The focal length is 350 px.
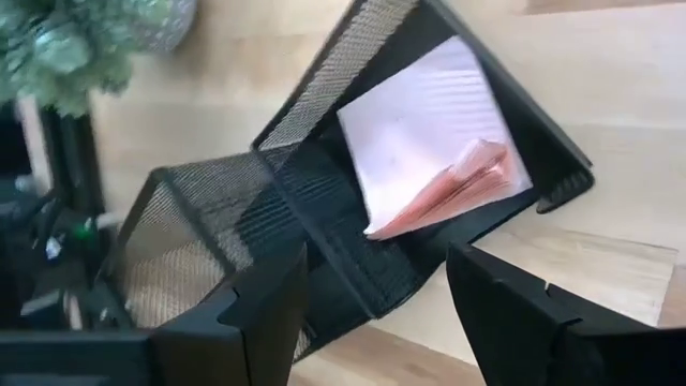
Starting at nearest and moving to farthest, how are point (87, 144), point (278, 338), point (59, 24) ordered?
point (278, 338) < point (59, 24) < point (87, 144)

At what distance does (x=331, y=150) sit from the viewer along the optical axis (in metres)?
0.205

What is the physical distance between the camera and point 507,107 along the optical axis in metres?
0.153

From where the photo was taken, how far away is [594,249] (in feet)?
0.488

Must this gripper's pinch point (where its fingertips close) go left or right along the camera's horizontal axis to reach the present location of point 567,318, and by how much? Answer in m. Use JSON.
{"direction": "right", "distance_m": 0.027}

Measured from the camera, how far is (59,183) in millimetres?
385

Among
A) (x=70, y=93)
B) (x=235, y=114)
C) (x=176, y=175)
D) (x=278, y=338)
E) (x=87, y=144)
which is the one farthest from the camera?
(x=87, y=144)

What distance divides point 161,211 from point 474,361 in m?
0.174

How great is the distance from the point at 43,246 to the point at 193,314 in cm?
43.0

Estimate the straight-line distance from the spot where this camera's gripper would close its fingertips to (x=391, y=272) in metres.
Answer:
0.066

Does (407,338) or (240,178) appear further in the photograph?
(407,338)

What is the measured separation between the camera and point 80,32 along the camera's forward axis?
6.68 inches

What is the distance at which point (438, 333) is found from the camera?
7.73 inches

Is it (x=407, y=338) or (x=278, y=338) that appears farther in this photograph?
(x=407, y=338)

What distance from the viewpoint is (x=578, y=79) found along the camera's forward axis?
0.139 meters

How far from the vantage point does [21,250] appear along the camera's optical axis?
0.364 m

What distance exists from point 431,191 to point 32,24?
199 millimetres

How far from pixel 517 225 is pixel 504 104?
0.184 ft

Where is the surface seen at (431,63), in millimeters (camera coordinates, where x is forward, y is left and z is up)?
(157, -37, 59)

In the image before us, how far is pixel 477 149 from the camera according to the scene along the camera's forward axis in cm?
13.8

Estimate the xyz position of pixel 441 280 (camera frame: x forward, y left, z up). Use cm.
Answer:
(18.9, -5.0, -4.7)

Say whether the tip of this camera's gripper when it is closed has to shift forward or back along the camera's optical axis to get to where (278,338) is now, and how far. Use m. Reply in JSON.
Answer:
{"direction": "back", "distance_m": 0.034}

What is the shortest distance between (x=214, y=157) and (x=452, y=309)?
7.83 inches

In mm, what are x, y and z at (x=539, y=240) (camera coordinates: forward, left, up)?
(159, -87, -21)

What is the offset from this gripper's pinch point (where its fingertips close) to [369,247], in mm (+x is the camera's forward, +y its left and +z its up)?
(67, 1, -8)

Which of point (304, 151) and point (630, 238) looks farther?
point (304, 151)

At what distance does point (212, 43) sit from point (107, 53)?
0.074m
